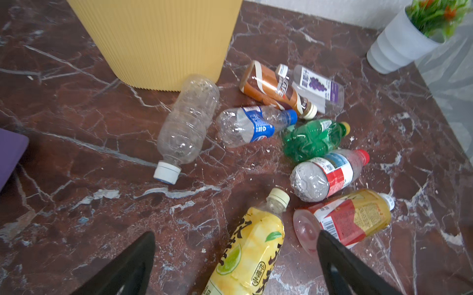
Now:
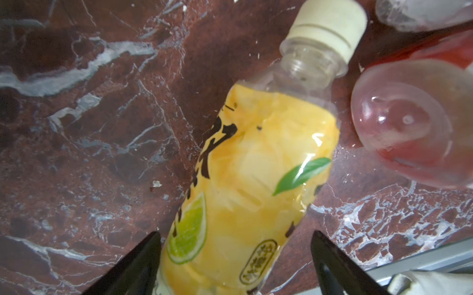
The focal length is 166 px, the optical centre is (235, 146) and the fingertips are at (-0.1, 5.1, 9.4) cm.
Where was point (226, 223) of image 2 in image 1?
[248, 253]
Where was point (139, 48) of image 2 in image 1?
[215, 188]
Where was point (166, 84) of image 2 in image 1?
[221, 202]
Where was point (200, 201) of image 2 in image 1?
[237, 247]
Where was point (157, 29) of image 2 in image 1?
[223, 183]
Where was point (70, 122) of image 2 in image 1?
[178, 211]
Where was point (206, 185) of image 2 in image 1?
[240, 240]
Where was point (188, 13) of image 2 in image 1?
[234, 180]
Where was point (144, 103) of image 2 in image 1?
[211, 208]
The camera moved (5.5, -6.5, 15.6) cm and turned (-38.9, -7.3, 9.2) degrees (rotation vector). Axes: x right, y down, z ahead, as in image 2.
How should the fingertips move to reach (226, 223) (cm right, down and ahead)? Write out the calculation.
Match in image 1: (248, 253)
Lens distortion: small, but non-square pixels can throw off triangulation
Depth by eye ≈ 6.8 cm
Right of the camera ≈ -0.4 cm
Down from the camera ≈ 2.9 cm
From the fingertips = (right, down, depth) − fingertips = (-0.4, 2.9, 6.8) − (-0.1, 5.1, 9.4) = (-0.3, -2.2, -2.6) cm
Between the fingers? no
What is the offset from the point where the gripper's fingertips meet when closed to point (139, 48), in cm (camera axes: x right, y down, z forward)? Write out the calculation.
Match in image 1: (215, 188)
Lens distortion: small
With the camera's turn undone = (215, 188) rotated by (38.9, 7.3, -9.2) degrees = (234, 71)
Shift in x = 234 − 139 = 95 px
Pixels from centre = 234 − 235 = -1 px
Depth = (focal length × move right − pixels from centre × move ahead) ÷ shift = (166 × 5.5 − (-1) × 15.6) ÷ 95 = (913 − (-15.6)) ÷ 95 = 928.6 ÷ 95 = 9.8 cm
Right of the camera ≈ -5.7 cm
Down from the camera ≈ -5.4 cm
From the fingertips = (right, down, depth) − fingertips = (-5.7, -5.4, 9.8) − (-0.1, 5.1, 9.4) = (-5.6, -10.5, 0.4) cm
Between the fingers? no
